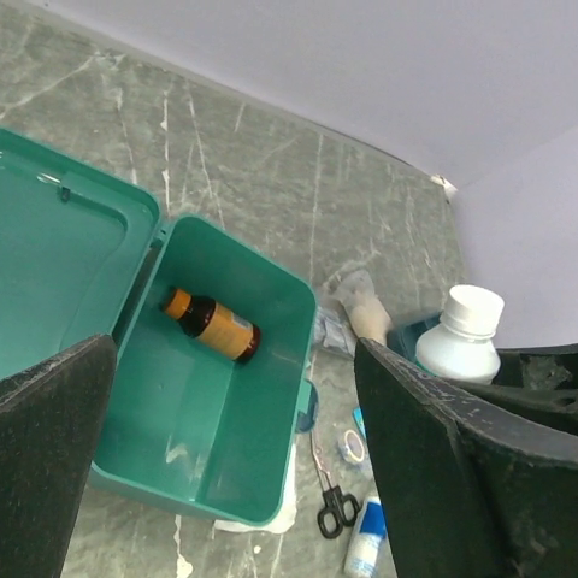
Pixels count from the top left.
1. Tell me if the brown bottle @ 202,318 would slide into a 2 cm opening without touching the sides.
no
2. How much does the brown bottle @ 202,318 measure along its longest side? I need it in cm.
10 cm
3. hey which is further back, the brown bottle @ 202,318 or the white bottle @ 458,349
the brown bottle
